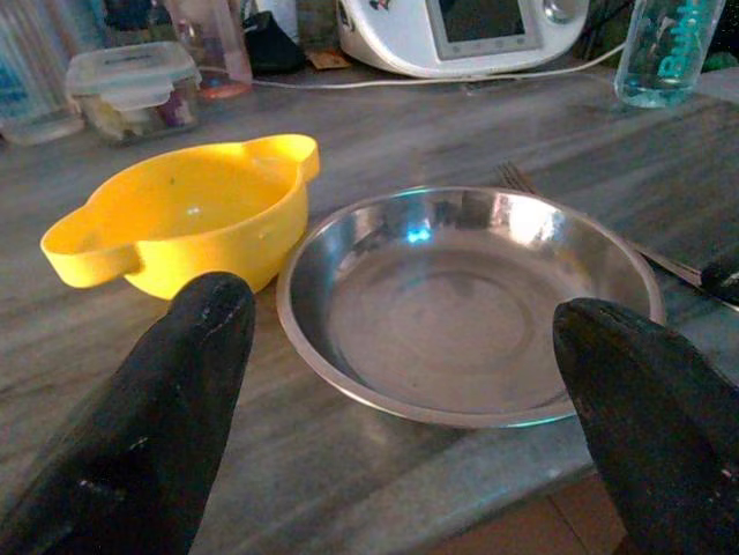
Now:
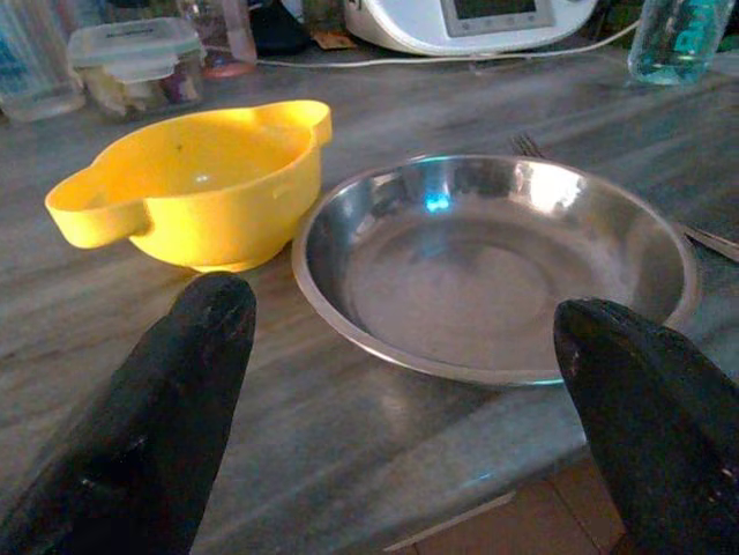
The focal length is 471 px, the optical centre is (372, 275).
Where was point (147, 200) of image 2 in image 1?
[138, 243]
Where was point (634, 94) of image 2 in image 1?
[620, 117]
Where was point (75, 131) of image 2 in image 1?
[74, 155]
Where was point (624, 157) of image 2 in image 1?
[606, 184]
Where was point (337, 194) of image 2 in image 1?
[322, 230]
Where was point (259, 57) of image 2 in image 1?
[254, 77]
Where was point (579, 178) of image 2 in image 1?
[556, 211]
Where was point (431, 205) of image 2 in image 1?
[412, 238]
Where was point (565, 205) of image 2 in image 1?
[542, 237]
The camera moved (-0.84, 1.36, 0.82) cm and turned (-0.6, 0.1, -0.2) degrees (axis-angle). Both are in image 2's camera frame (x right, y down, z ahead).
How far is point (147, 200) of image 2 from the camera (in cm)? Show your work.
In image 1: (138, 243)
Lens distortion: small
With the camera's turn undone = (138, 243) rotated by (0.6, -0.1, 0.2) degrees = (137, 237)
Disparity in y = 237 - 200 = 37 px
Pixels from centre = 237 - 275 = -38 px
Depth = (focal length × move down - pixels from centre × move ahead) / disparity = (471 × 1.36 - (-38) × 0.82) / 37 = (640.56 - (-31.16)) / 37 = 671.72 / 37 = 18.2 cm
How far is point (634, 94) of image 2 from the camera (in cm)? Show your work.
In image 1: (620, 117)
Lens distortion: small
With the camera's turn undone = (620, 117) rotated by (0.6, -0.1, 0.2) degrees = (620, 113)
Disparity in y = 113 - 94 = 19 px
Pixels from centre = 113 - 275 = -162 px
Depth = (focal length × move down - pixels from centre × move ahead) / disparity = (471 × 1.36 - (-162) × 0.82) / 19 = (640.56 - (-132.84)) / 19 = 773.4 / 19 = 40.7 cm
